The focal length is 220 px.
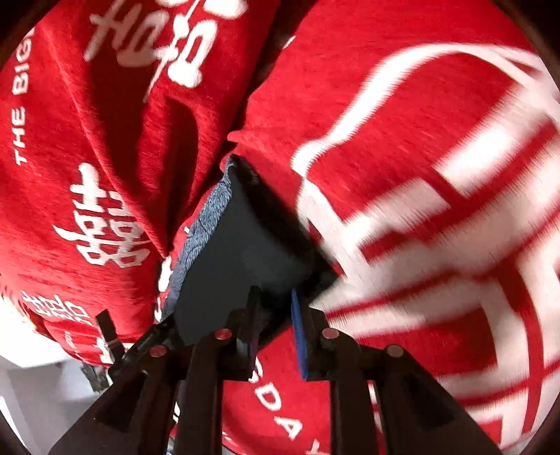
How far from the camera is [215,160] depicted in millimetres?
216

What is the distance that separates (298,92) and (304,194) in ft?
0.240

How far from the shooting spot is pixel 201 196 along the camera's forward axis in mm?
252

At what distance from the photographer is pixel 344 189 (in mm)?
105

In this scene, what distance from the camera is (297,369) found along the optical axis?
0.159 meters

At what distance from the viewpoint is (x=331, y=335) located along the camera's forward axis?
0.260 ft

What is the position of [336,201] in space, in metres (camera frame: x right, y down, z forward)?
(0.035, -0.021, 0.121)

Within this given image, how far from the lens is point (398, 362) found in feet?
0.197

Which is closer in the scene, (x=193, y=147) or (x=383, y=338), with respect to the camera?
(x=383, y=338)

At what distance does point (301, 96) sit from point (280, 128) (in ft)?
0.093

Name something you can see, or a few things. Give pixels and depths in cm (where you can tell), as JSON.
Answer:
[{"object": "grey band", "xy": [209, 209]}, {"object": "red blanket", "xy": [420, 174], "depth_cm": 8.0}, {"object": "pale floor", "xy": [35, 385]}, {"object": "pants", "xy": [244, 245]}]

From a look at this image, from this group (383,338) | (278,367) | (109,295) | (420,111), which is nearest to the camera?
(420,111)

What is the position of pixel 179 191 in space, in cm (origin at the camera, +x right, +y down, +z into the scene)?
(-11.7, -5.6, 23.8)

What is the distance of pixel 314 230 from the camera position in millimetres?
142

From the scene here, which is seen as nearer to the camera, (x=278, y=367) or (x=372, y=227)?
(x=372, y=227)

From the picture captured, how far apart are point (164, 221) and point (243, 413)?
275 millimetres

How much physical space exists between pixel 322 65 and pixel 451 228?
12.1 cm

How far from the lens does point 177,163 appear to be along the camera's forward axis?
0.659 feet
